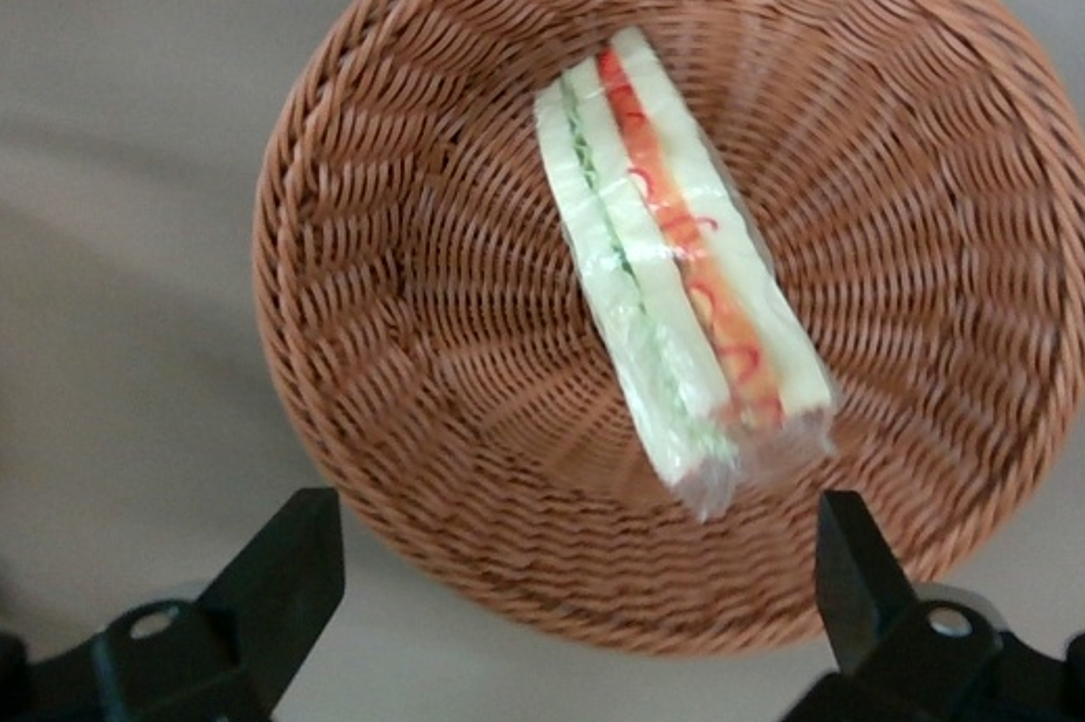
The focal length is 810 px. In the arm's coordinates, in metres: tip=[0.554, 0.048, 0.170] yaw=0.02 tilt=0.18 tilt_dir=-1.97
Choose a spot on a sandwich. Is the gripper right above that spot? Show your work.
Sandwich: pixel (670, 280)
Where the gripper would land: (616, 361)
Offset right in the picture ≈ 0.014 m
Offset up in the picture ≈ 0.019 m
Picture right, in the arm's axes = (cos(yaw), sin(yaw)) = (cos(0.02), sin(0.02)) = (1.000, 0.020)
Picture up, in the arm's axes = (-sin(yaw), cos(yaw)) = (-0.020, 1.000)
Move = offset right × picture right + offset up × picture up = 0.014 × (1.000, 0.020) + 0.019 × (-0.020, 1.000) = (0.014, 0.019) m
New position = tip + move = (0.554, 0.048) + (0.014, 0.019) = (0.568, 0.067) m
Length of the move = √(0.014² + 0.019²) = 0.024 m
Lined up (within 0.02 m)? 0.024 ≥ 0.02, so no
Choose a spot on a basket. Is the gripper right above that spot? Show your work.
Basket: pixel (391, 149)
Where the gripper would land: (616, 361)
Offset right in the picture ≈ -0.090 m
Offset up in the picture ≈ 0.040 m
Picture right, in the arm's axes = (cos(yaw), sin(yaw)) = (cos(0.02), sin(0.02)) = (1.000, 0.020)
Picture up, in the arm's axes = (-sin(yaw), cos(yaw)) = (-0.020, 1.000)
Move = offset right × picture right + offset up × picture up = -0.090 × (1.000, 0.020) + 0.040 × (-0.020, 1.000) = (-0.091, 0.038) m
New position = tip + move = (0.554, 0.048) + (-0.091, 0.038) = (0.463, 0.086) m
Length of the move = √((-0.091)² + 0.038²) = 0.099 m
Lined up (within 0.02 m)? 0.099 ≥ 0.02, so no
